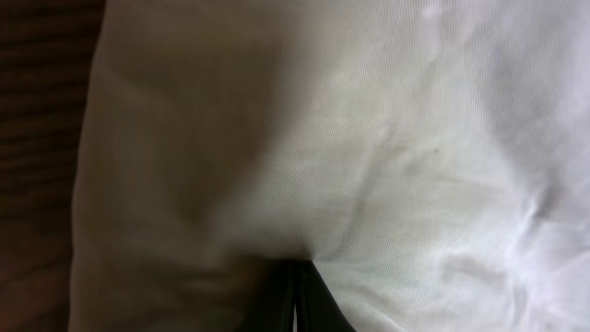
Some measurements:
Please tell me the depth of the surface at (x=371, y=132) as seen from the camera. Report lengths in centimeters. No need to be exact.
I'd say 9 cm.

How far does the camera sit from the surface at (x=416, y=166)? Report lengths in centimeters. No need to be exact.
It's roughly 9 cm from the lens.

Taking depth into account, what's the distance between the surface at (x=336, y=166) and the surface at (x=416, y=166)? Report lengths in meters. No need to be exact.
approx 0.03 m

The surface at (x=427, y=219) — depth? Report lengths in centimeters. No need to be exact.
The depth is 10 cm.

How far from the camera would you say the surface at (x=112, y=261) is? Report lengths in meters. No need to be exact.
The depth is 0.08 m.

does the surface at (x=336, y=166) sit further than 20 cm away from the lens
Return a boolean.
false

